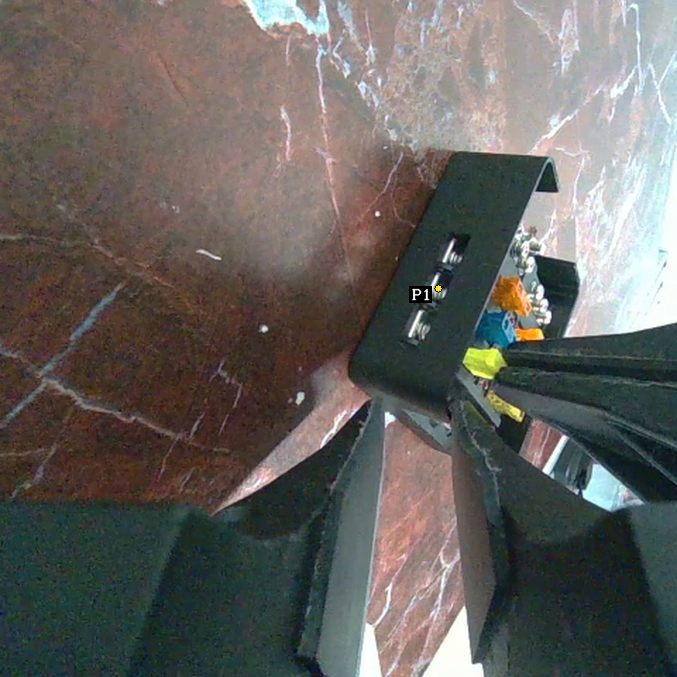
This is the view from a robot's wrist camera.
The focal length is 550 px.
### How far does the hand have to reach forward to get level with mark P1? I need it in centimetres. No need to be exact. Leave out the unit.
3

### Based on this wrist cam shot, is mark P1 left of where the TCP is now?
no

